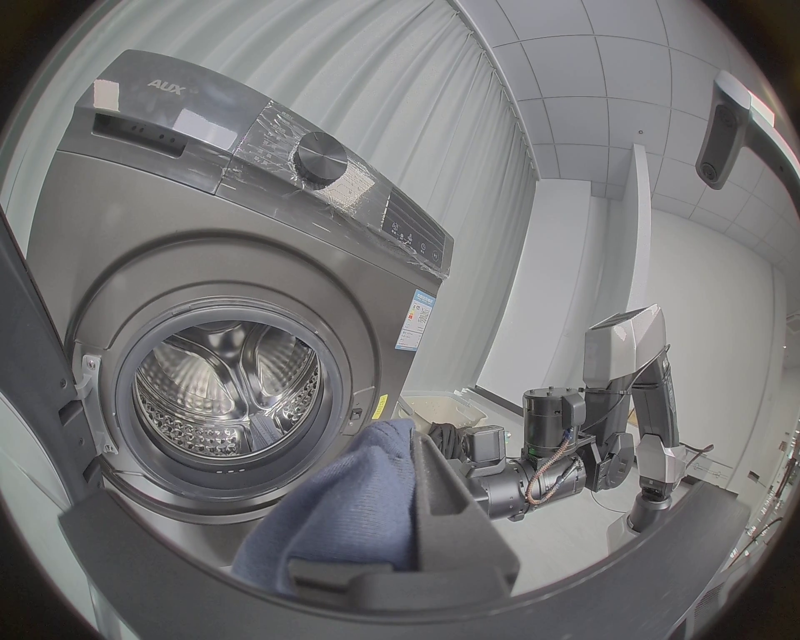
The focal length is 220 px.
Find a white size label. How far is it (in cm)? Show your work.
Location: (423, 303)
Edges: (405, 350), (426, 293)
Span in the image = sqrt((426 - 405)^2 + (350 - 293)^2) = 61 px
Actual span: about 10.9 cm
Depth = focal length * actual span / span in the image = 220 * 10.9 / 61 = 39.3 cm
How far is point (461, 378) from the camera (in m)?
2.09
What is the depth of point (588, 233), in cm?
187.2
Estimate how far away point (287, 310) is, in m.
0.24
